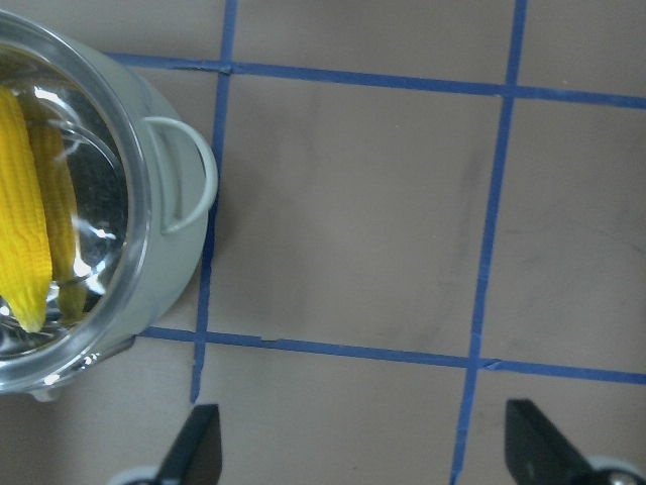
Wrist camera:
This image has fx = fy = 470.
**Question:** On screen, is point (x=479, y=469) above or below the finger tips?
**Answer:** below

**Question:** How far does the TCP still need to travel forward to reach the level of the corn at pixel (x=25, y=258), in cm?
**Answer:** 17.4 cm

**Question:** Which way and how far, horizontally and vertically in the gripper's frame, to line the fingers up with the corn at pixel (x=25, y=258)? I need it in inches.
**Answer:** 8.9 in to the left and 1.2 in up

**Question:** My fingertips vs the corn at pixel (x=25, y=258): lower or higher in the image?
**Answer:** lower

